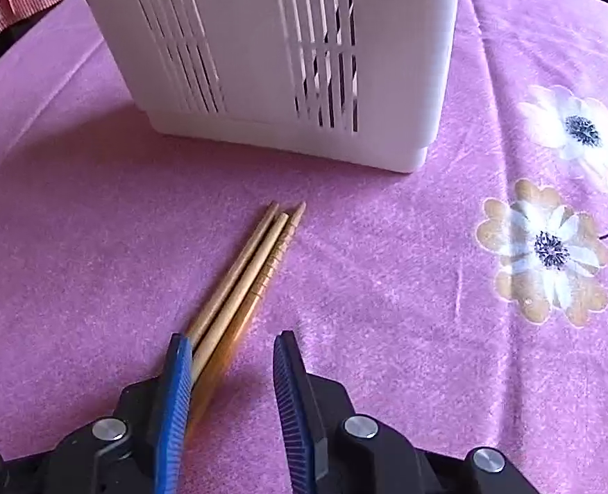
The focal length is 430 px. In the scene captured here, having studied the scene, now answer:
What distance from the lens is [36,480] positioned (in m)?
0.062

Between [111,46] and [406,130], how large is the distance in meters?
0.124

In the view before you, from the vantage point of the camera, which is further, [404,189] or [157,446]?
[404,189]

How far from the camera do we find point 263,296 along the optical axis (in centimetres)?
14.7

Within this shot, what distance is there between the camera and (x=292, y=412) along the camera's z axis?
9.1 centimetres

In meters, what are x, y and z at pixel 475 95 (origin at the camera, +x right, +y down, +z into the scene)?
(0.091, -0.076, 0.199)

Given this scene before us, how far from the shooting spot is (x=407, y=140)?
0.155 meters

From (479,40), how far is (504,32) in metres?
0.026

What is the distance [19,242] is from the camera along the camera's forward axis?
168 mm

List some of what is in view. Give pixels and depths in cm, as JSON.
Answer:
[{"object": "purple floral cloth", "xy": [576, 238], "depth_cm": 15.1}]

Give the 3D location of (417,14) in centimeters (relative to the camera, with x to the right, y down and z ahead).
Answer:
(3.6, -6.6, 10.9)

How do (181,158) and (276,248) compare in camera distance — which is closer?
(276,248)

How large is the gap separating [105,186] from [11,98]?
0.153m

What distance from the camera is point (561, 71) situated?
21.1 centimetres

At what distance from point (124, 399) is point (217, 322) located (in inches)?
2.09

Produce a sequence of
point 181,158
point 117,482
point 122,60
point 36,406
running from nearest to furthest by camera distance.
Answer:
1. point 117,482
2. point 36,406
3. point 122,60
4. point 181,158

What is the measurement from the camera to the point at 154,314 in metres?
0.146

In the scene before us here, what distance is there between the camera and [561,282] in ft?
0.465
